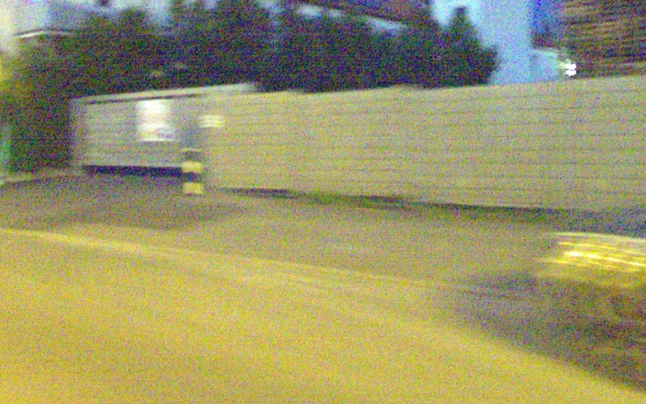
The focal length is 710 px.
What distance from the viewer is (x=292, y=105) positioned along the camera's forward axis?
45.3ft

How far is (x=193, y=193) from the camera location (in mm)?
13134

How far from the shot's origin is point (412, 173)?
12317 millimetres

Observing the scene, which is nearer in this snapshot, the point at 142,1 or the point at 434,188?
the point at 434,188

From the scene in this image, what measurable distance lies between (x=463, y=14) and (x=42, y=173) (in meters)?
28.7

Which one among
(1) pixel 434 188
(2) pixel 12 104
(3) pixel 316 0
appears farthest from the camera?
(3) pixel 316 0

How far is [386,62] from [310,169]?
22.8 m

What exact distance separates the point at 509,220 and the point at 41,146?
51.5 ft

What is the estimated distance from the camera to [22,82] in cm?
1966

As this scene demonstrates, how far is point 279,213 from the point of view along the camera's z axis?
10.8 m

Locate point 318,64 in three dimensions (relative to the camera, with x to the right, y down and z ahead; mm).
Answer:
(-218, -6212, 32714)

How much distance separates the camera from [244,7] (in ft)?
90.3

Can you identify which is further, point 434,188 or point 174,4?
point 174,4

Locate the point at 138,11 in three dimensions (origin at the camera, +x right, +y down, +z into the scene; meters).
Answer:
(-6.33, -6.30, 23.43)

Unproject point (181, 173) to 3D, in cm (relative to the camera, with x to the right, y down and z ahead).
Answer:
(-361, -71, 1790)

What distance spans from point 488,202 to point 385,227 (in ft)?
9.68

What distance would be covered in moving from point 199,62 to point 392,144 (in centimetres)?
1453

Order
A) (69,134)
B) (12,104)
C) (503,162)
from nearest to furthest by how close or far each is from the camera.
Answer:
(503,162) → (12,104) → (69,134)

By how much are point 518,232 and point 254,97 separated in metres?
7.20

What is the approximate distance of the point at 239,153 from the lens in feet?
48.3

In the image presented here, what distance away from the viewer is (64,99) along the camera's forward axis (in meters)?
21.1

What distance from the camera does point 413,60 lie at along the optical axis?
1468 inches

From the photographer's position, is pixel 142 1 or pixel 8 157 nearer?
pixel 8 157
